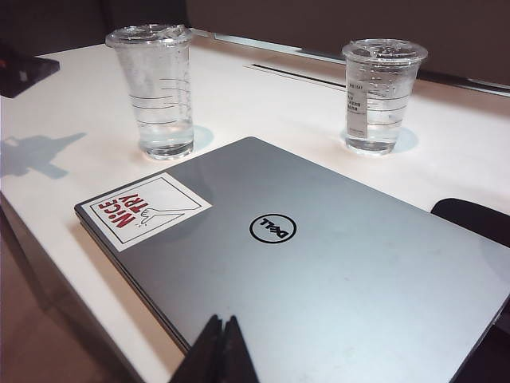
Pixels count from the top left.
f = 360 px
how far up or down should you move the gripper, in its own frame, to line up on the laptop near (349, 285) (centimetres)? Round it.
down 10cm
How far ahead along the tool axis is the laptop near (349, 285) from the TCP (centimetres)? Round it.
12cm
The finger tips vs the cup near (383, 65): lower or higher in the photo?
lower
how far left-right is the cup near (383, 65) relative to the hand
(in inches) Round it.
right 5in
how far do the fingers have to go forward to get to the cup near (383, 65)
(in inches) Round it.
13in
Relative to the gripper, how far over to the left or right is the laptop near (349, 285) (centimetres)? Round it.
right 7cm
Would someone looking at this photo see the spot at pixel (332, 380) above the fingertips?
no
